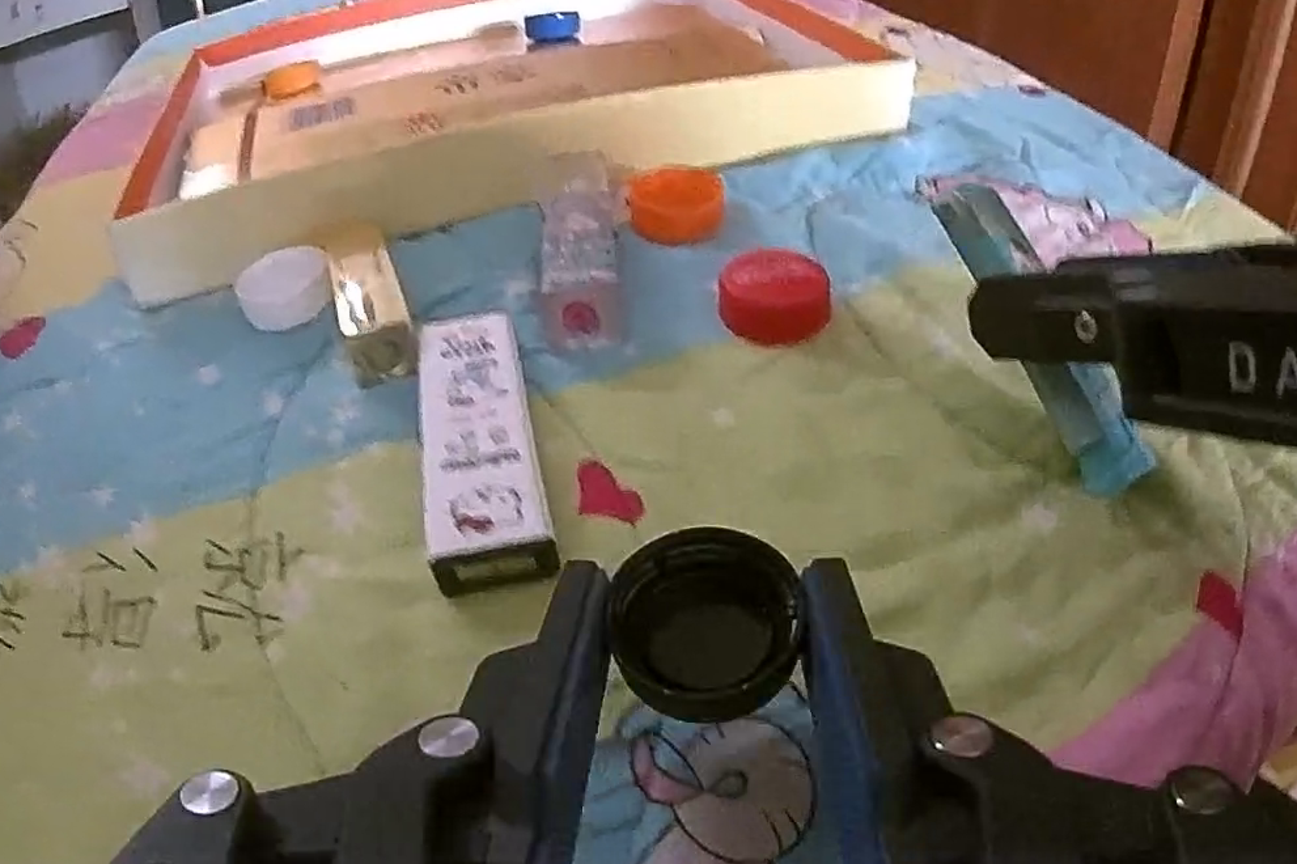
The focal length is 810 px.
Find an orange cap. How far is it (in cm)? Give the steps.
Position in the image: (675, 208)
Edge pixels: (627, 206), (724, 206)
Size in the image = 724 - 627 = 97 px
Real size ≈ 3.0 cm
Distance = focal length * real size / size in the image = 810 * 3.0 / 97 = 25.1 cm
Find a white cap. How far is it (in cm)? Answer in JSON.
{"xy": [283, 291], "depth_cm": 20.6}
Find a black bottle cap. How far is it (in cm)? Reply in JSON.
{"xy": [704, 609], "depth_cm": 11.5}
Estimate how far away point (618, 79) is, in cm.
34.2
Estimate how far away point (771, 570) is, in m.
0.117
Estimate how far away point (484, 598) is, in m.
0.147
